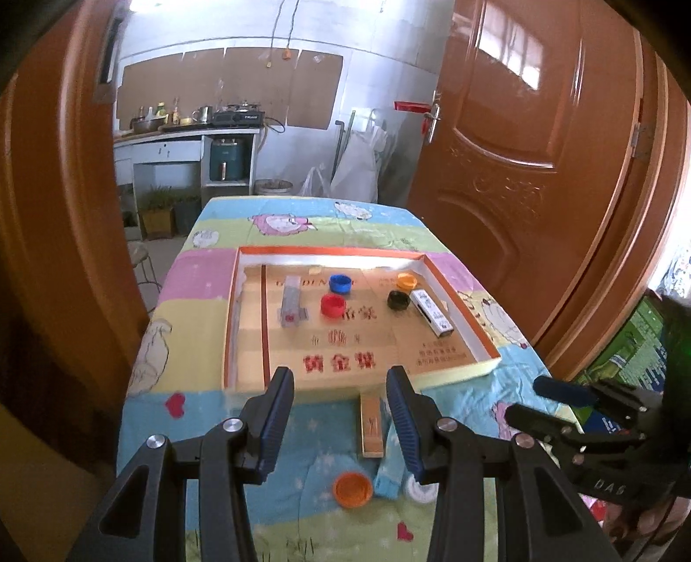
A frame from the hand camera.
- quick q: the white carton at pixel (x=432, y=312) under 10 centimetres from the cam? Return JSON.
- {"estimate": false}
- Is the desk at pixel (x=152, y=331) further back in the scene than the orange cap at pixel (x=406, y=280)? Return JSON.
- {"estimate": false}
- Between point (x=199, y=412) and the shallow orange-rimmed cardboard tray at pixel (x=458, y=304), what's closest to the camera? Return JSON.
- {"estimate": "point (x=199, y=412)"}
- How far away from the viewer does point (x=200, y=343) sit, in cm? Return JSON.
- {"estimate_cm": 24.7}
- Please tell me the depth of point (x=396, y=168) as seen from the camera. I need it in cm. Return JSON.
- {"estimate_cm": 163.0}
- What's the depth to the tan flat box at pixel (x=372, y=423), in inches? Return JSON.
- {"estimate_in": 8.0}
